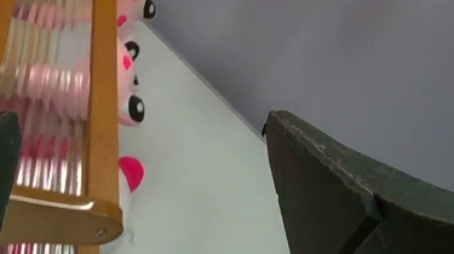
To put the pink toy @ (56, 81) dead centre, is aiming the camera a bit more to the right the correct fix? No.
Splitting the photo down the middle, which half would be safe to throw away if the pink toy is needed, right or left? Right.
